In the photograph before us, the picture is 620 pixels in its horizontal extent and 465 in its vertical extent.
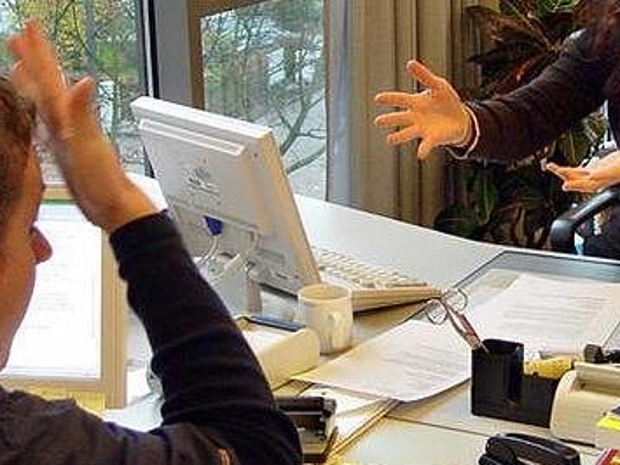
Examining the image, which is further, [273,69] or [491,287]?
[273,69]

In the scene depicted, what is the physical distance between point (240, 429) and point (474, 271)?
136cm

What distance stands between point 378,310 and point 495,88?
1774 mm

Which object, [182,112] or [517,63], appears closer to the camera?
[182,112]

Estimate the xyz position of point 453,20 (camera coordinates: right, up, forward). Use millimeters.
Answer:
(408, 605, 4064)

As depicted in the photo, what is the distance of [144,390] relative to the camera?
2.03 metres

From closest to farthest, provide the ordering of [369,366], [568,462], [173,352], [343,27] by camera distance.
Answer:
1. [173,352]
2. [568,462]
3. [369,366]
4. [343,27]

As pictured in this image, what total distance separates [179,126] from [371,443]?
24.6 inches

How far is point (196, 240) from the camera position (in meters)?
2.38

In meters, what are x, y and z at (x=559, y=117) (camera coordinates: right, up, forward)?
(0.47, 0.22, 2.71)

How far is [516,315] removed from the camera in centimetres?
224

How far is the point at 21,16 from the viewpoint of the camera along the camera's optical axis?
305cm

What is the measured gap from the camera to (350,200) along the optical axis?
12.5 ft

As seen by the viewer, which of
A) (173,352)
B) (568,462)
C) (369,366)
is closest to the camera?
(173,352)

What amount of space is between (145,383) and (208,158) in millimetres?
352

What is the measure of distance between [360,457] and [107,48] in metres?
1.77

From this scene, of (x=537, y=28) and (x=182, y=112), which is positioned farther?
(x=537, y=28)

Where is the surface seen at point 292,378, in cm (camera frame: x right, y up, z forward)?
(-2, -21, 203)

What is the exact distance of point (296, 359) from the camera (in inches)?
80.1

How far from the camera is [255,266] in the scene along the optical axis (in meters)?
2.30

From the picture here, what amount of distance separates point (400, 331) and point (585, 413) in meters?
0.46

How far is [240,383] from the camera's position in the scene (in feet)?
3.97

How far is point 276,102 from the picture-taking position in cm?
385
